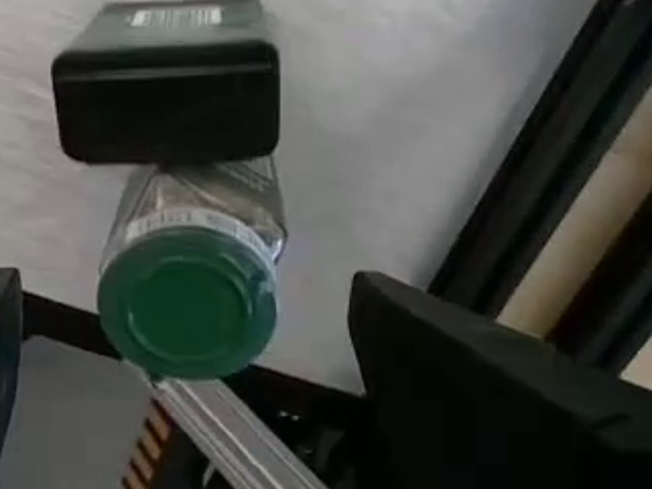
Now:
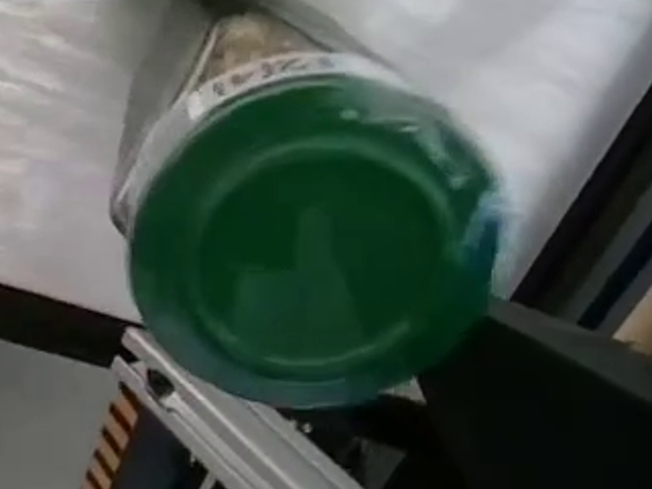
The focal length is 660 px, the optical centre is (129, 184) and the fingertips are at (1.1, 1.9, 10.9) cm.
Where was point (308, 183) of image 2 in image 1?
[182, 274]
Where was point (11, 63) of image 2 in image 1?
[53, 156]
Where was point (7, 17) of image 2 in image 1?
[50, 126]
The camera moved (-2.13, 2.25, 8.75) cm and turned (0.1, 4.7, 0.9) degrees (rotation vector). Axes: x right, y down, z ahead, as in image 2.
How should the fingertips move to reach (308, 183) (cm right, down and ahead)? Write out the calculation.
Match in image 1: (182, 274)
Lens distortion: small
Corrected for the turn = (182, 274) rotated by (-0.1, -4.7, -0.9) degrees = (129, 274)
Shift in x = 129 − 308 = -179 px
Pixels from centre = 129 − 129 = 0 px
Depth = (focal length × move right − pixels from centre × move ahead) / shift = (660 × (-2.13) − 0 × 8.75) / (-179) = (-1405.8 − 0) / (-179) = -1405.8 / (-179) = 7.9 cm
Right of the camera = (x − centre x) × depth / focal length = (308 − 129) × 7.9 / 660 = 2.1 cm
Down from the camera = (y − centre y) × depth / focal length = (183 − 184) × 7.9 / 660 = 0.0 cm
From the fingertips = (right, down, depth) − fingertips = (2.1, 0.0, 7.9) − (1.1, 1.9, 10.9) = (1.0, -1.9, -3.0) cm
Would the fingertips close on that exact spot? no
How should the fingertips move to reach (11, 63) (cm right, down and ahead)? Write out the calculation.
Match in image 1: (53, 156)
Lens distortion: small
Corrected for the turn = (53, 156) rotated by (-0.1, -4.7, -0.9) degrees = (-3, 158)
Shift in y = 158 − 63 = 95 px
Pixels from centre = 158 − 184 = -26 px
Depth = (focal length × move down − pixels from centre × move ahead) / shift = (660 × 2.25 − (-26) × 8.75) / 95 = (1485 − (-227.5)) / 95 = 1712.5 / 95 = 18.0 cm
Right of the camera = (x − centre x) × depth / focal length = (11 − 129) × 18.0 / 660 = -3.2 cm
Down from the camera = (y − centre y) × depth / focal length = (63 − 184) × 18.0 / 660 = -3.3 cm
From the fingertips = (right, down, depth) − fingertips = (-3.2, -3.3, 18.0) − (1.1, 1.9, 10.9) = (-4.3, -5.2, 7.1) cm
Would the fingertips close on that exact spot? no
